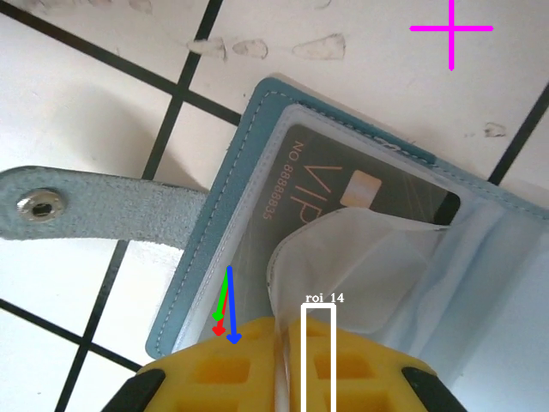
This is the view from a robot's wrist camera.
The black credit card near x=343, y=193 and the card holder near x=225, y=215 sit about 38 mm from each other.
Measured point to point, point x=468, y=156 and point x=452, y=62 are 28 mm apart.
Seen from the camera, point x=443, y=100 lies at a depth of 100 mm.
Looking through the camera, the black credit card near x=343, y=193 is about 105 mm away.
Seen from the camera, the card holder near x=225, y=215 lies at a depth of 109 mm.
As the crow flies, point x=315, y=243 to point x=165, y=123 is 62 mm.
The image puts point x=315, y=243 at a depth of 107 mm.
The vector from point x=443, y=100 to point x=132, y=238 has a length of 107 mm.
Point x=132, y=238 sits 112 mm from the camera.
